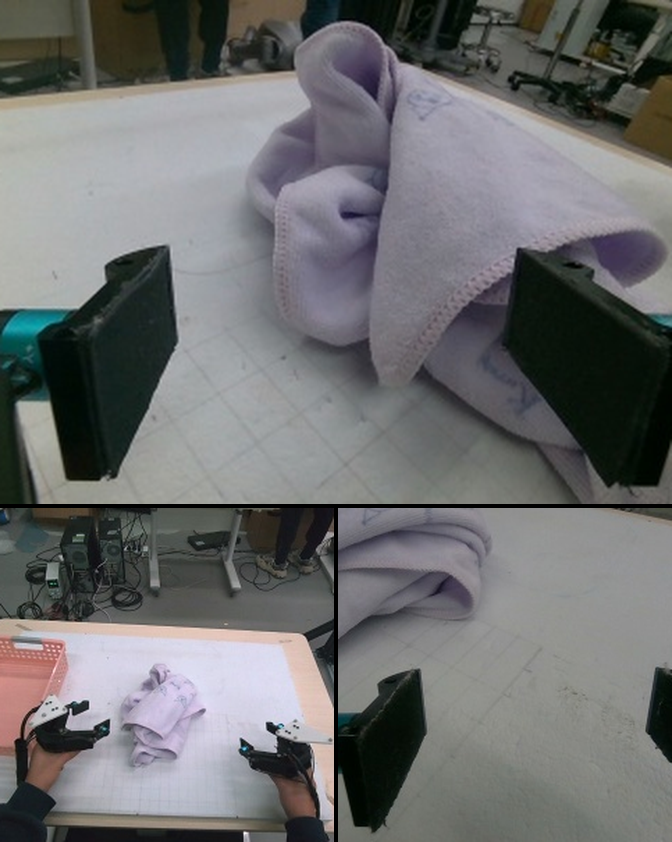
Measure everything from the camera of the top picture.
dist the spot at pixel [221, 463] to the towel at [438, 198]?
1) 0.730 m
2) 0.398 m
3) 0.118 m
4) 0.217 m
3
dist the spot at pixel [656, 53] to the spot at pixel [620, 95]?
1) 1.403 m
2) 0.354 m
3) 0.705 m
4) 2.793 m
2
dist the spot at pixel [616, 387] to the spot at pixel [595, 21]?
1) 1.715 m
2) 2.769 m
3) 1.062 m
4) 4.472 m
4
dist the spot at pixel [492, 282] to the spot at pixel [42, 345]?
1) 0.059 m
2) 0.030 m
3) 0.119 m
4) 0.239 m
3
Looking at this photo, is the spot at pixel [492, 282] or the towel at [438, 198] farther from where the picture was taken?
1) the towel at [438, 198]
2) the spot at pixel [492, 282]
1
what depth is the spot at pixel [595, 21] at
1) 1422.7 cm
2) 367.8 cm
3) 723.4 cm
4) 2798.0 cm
2
